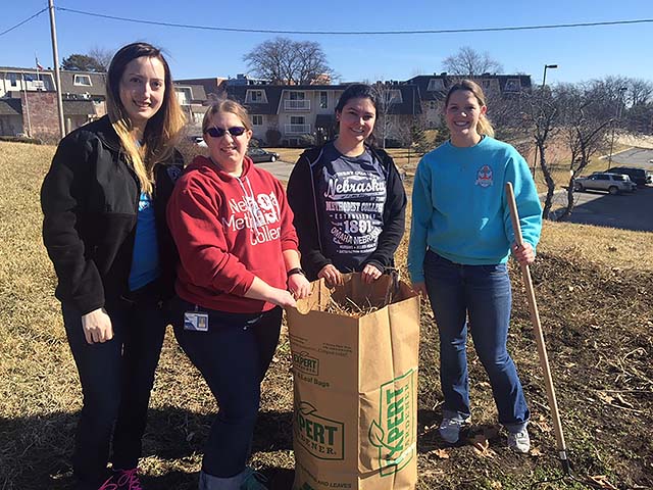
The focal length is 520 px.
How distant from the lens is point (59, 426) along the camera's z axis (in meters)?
2.87

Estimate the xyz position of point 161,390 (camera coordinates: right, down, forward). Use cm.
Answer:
(-106, 93, 331)

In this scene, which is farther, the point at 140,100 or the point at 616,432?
the point at 616,432

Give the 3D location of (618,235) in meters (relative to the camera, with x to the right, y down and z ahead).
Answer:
(5.38, -0.18, 9.51)

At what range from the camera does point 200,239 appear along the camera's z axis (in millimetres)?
1915

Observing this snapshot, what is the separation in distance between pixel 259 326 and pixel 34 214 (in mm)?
6546

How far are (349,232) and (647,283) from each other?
4.12m

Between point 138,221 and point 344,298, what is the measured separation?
3.42ft

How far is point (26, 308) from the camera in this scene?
13.9ft

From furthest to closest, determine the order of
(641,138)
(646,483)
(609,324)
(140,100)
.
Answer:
(641,138), (609,324), (646,483), (140,100)

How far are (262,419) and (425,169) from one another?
1740mm

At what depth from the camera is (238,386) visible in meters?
2.09

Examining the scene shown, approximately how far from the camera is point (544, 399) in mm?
3328

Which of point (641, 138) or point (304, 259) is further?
point (641, 138)

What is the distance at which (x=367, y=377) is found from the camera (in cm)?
200

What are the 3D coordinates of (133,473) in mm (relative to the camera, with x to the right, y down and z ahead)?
(-887, 1046, 2367)

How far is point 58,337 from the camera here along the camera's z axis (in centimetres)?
383

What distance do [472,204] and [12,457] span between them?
264 cm

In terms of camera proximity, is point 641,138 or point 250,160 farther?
point 641,138

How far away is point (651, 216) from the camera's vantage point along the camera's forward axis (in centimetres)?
2522

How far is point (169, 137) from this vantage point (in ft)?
7.36

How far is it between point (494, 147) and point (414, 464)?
5.13 feet

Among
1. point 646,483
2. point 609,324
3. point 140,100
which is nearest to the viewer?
point 140,100
